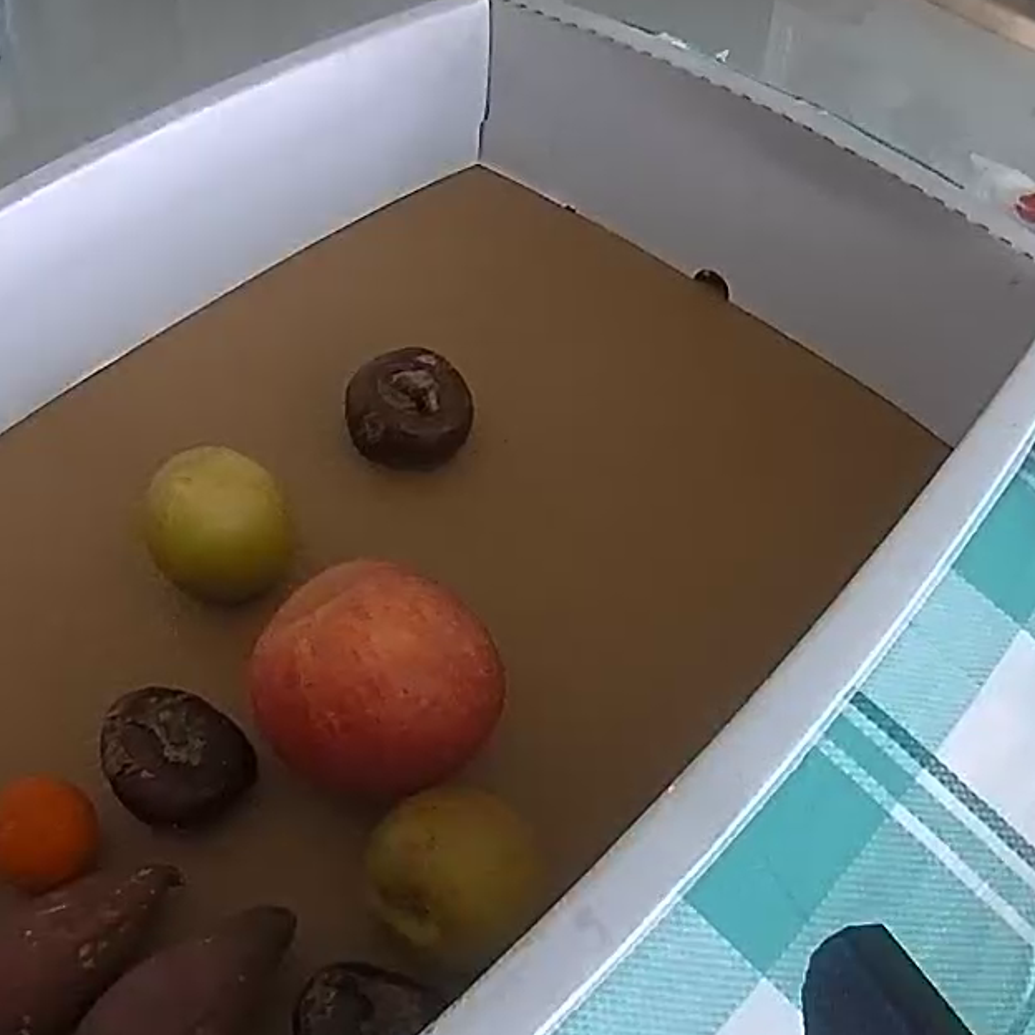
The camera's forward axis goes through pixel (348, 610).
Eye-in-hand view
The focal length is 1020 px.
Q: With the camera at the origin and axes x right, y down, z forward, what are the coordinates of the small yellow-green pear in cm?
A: (2.1, 5.6, 24.5)
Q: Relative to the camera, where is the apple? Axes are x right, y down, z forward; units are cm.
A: (0.2, 1.0, 25.4)
